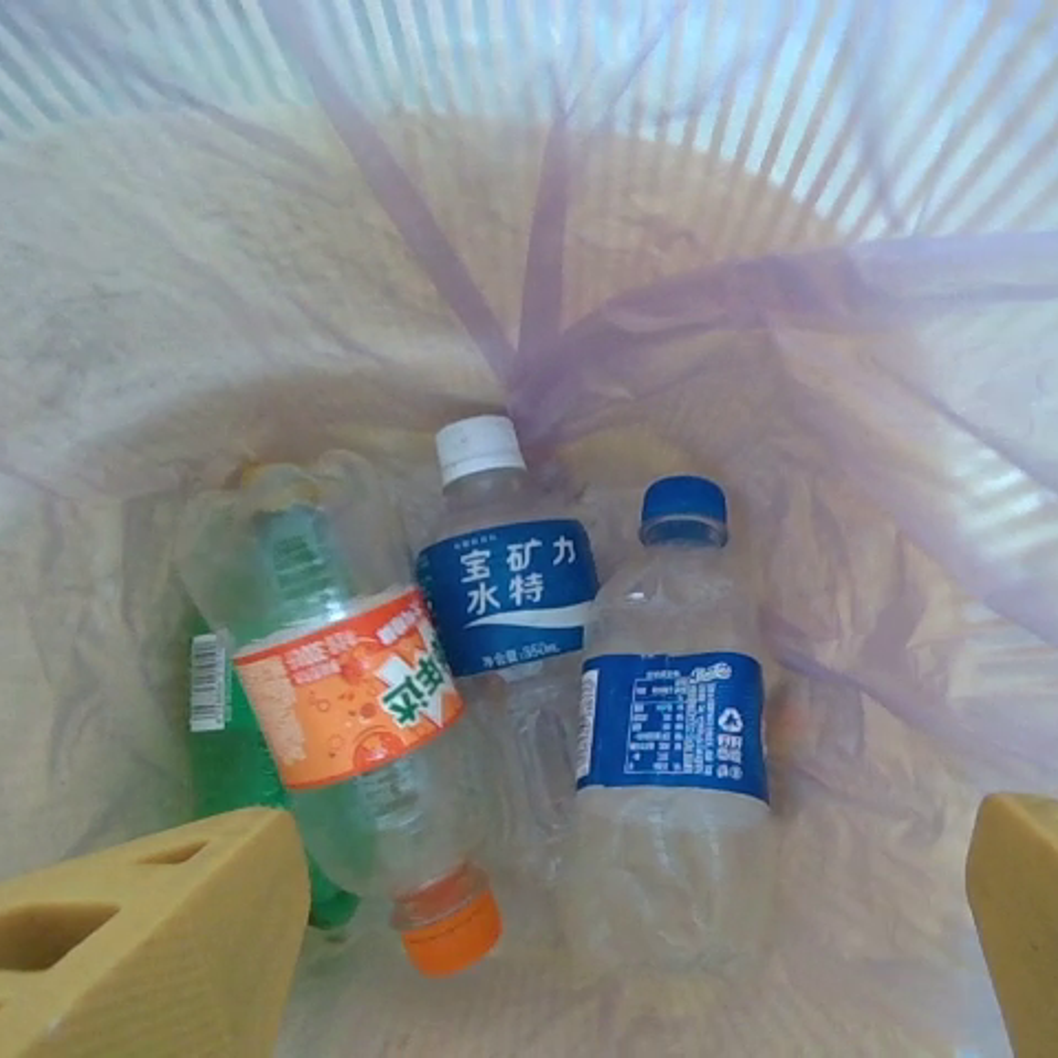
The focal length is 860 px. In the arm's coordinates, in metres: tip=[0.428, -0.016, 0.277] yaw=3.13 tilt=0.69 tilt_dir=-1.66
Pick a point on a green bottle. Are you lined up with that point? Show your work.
Green bottle: pixel (230, 761)
Going straight down, the gripper lands at: (591, 771)
Error right in the image: about -0.118 m
Error up in the image: about 0.001 m
Image right, in the arm's axes = (cos(yaw), sin(yaw)) = (cos(3.13), sin(3.13)) = (-1.000, 0.012)
Image up, in the arm's axes = (-sin(yaw), cos(yaw)) = (-0.012, -1.000)
Move = error right * image right + error up * image up = -0.118 * (-1.000, 0.012) + 0.001 * (-0.012, -1.000) = (0.118, -0.002) m
Target = tip + move = (0.428, -0.016) + (0.118, -0.002) = (0.546, -0.018) m
Distance to move = sqrt(0.118^2 + (-0.002)^2) = 0.118 m
Lined up (within 0.02 m)? 0.118 >= 0.02, so no
